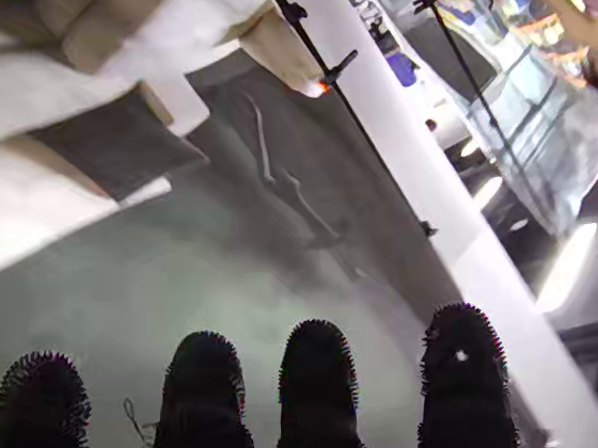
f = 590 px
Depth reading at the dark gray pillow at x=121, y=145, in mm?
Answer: Around 846 millimeters.
